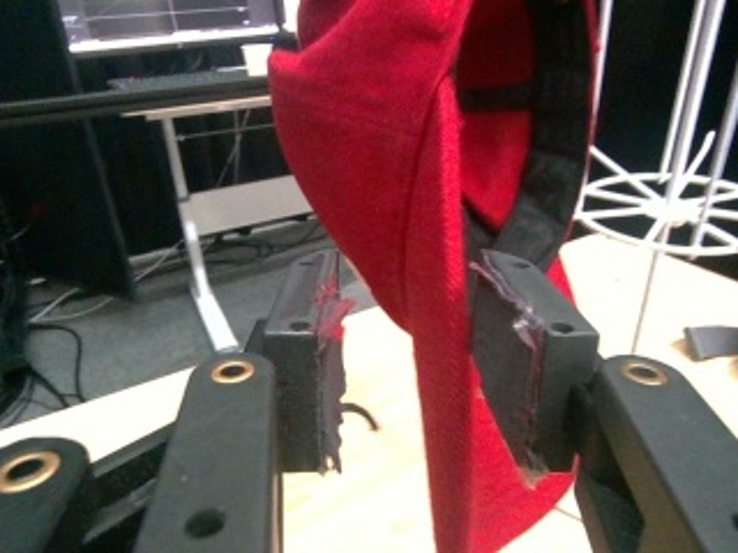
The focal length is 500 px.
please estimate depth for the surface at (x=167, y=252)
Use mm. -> 2038 mm.
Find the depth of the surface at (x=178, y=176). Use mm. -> 1520 mm.
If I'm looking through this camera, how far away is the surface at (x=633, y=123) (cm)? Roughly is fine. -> 128 cm.
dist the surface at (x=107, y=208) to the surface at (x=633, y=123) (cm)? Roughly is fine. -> 143 cm.
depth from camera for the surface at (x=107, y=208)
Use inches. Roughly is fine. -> 55 in.
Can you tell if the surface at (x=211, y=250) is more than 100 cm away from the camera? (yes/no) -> Yes.
